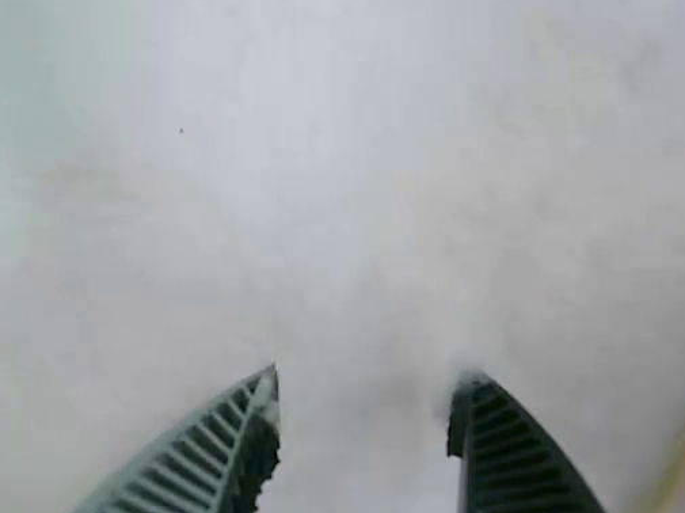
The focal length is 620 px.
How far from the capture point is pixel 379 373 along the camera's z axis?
135 mm

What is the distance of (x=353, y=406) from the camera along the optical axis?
13.7 centimetres

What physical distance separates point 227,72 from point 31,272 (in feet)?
0.210

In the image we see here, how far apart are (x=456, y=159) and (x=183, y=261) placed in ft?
0.206

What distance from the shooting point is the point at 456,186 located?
0.131 m

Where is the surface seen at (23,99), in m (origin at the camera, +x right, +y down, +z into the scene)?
(-0.073, -0.036, 0.138)

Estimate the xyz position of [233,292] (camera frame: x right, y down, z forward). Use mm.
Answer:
(-24, 8, 135)

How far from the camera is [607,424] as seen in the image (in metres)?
0.130

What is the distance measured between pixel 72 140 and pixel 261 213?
4.7cm

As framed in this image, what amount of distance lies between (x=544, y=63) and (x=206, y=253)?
0.082m

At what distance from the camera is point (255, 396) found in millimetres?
125

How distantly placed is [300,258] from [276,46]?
4.6 cm

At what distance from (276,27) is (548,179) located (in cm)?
6.6

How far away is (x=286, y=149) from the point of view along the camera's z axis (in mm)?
134

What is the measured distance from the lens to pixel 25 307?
13.9 centimetres

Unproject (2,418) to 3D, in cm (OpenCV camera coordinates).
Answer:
(-8.1, 3.8, 14.1)

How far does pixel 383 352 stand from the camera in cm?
13.4

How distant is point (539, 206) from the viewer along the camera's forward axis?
130 millimetres
